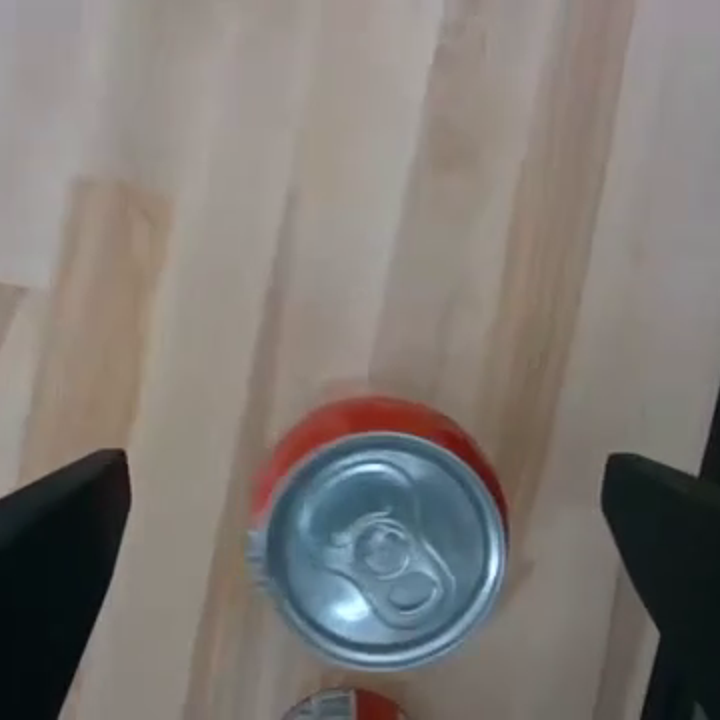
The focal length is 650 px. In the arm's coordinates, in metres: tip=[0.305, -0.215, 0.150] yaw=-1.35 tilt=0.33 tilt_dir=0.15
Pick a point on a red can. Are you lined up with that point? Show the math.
Red can: pixel (379, 545)
Going straight down, the gripper lands at: (352, 449)
Gap right in the image ≈ 0.005 m
Gap up in the image ≈ -0.022 m
Image right, in the arm's axes = (cos(yaw), sin(yaw)) = (cos(-1.35), sin(-1.35)) = (0.219, -0.976)
Image up, in the arm's axes = (-sin(yaw), cos(yaw)) = (0.976, 0.219)
Move = gap right · image right + gap up · image up = 0.005 · (0.219, -0.976) + (-0.022) · (0.976, 0.219) = (-0.020, -0.010) m
Target = tip + move = (0.305, -0.215) + (-0.020, -0.010) = (0.285, -0.225) m
Length of the move = √((-0.020)² + (-0.010)²) = 0.022 m
Lined up (within 0.02 m)? 0.022 ≥ 0.02, so no
